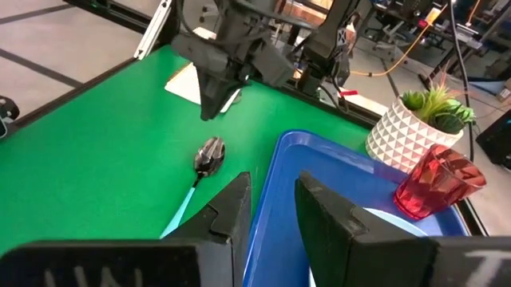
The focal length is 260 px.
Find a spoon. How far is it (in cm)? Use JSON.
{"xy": [208, 159], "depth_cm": 37.2}
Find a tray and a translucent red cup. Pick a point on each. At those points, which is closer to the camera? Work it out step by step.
Tray: pixel (364, 179), depth ≈ 48.5 cm
Translucent red cup: pixel (444, 178), depth ≈ 39.0 cm
Depths: 39.0 < 48.5
Closer to the camera: translucent red cup
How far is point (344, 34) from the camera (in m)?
0.530
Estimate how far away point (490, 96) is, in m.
4.384
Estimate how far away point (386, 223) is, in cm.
6.3
